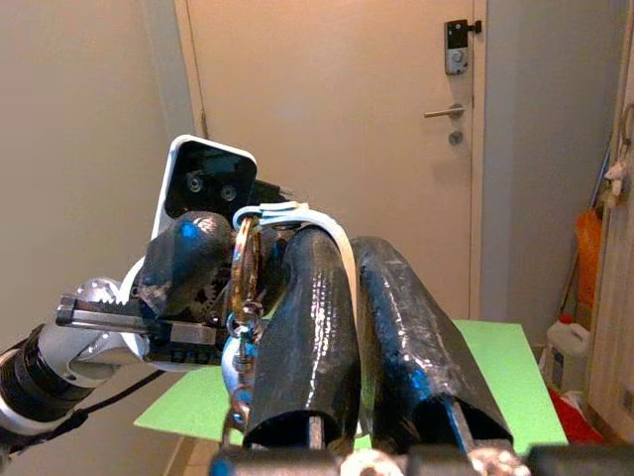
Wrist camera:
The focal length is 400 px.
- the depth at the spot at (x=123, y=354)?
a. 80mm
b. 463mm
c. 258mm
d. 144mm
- c.
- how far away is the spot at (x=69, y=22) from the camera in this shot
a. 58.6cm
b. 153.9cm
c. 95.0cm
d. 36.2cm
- c.
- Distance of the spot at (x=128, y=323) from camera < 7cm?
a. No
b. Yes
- a.
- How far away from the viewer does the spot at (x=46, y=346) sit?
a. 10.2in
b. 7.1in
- a.
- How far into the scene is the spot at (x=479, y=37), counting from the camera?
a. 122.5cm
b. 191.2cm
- a.
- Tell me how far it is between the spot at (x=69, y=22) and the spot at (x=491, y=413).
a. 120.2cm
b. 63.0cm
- a.
